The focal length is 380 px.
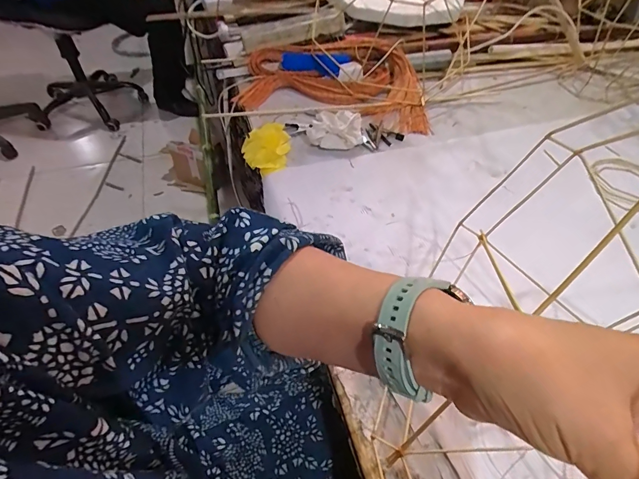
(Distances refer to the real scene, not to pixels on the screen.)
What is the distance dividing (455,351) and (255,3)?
1.17 metres

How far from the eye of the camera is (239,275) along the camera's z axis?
0.25 meters

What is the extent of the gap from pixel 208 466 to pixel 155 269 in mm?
289

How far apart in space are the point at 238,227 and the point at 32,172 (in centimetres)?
198.5

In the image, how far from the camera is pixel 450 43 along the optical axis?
835 mm

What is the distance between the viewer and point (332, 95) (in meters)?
0.77

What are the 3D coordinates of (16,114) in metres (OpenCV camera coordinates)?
(-1.505, -0.624, 1.866)

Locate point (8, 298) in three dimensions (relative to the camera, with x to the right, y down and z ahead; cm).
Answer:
(-14.2, 2.7, 17.1)

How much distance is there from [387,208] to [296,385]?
289mm

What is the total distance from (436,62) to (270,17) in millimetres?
521

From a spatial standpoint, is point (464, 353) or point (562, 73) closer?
point (464, 353)

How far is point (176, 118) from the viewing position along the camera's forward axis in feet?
6.99

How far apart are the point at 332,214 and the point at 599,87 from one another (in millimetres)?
701

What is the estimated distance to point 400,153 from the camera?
672mm

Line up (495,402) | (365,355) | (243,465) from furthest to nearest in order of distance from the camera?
1. (243,465)
2. (365,355)
3. (495,402)

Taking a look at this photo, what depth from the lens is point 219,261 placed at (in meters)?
0.27

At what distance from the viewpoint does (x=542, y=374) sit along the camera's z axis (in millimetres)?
141

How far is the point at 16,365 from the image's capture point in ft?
0.55

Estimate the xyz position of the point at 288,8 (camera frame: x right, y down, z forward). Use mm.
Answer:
(-91, -676, 1098)

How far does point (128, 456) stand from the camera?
238mm

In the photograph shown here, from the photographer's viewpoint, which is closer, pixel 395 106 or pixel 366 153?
pixel 366 153

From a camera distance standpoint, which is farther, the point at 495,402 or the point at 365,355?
the point at 365,355

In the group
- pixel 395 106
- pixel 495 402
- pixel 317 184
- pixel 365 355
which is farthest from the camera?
pixel 395 106
